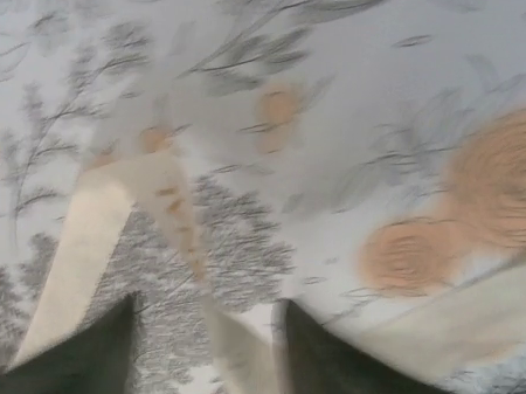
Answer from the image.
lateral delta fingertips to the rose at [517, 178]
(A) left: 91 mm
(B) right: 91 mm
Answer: (B) right: 91 mm
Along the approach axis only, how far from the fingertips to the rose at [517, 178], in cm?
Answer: 2.1 cm.
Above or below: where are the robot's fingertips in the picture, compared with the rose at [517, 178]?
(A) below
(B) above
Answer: (A) below
